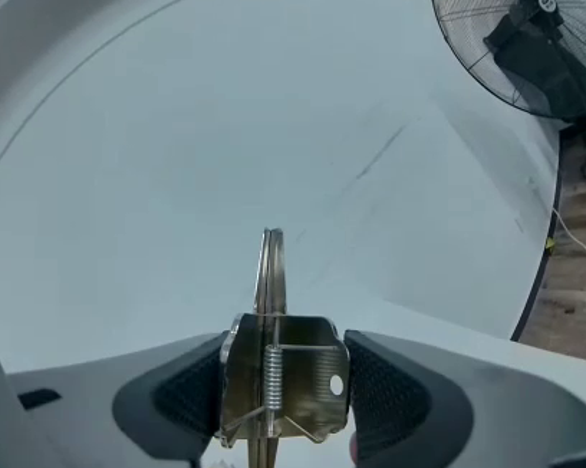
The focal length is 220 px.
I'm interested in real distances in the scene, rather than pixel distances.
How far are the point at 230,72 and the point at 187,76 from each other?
14.0cm

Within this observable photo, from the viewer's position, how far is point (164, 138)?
53.7cm

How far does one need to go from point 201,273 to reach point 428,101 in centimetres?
97.9

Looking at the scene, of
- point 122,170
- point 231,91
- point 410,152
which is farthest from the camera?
point 410,152

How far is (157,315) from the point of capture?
49.8 centimetres

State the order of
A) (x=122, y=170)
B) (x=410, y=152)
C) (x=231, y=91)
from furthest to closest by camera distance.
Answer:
(x=410, y=152), (x=231, y=91), (x=122, y=170)

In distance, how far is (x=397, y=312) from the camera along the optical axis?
0.595 meters

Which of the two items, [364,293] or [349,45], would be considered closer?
[364,293]

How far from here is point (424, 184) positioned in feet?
2.092

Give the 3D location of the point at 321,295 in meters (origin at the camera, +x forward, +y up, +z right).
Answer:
(0.565, -0.163, 0.075)

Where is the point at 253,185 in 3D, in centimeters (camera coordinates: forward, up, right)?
(56.2, 12.8, -10.5)

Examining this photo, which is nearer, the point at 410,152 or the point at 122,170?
the point at 122,170

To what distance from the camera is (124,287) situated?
0.487 m

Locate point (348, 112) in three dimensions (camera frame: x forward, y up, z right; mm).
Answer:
(617, 380, 174)

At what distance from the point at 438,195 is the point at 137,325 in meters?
0.996

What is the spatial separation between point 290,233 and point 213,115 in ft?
1.346

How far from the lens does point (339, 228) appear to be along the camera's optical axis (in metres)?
0.585

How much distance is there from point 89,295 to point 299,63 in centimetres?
96.3

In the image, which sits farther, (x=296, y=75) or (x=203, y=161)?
(x=296, y=75)

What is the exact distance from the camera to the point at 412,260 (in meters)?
0.613

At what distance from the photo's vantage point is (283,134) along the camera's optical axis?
0.584m

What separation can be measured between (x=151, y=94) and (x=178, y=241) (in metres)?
0.486

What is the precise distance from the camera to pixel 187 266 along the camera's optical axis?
0.522 meters
